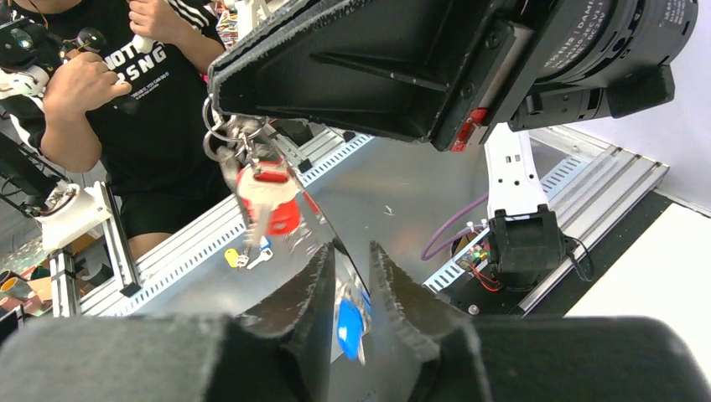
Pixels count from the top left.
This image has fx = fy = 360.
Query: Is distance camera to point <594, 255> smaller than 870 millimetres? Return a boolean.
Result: true
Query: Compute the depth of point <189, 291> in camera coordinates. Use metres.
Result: 0.671
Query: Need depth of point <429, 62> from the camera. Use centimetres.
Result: 14.2
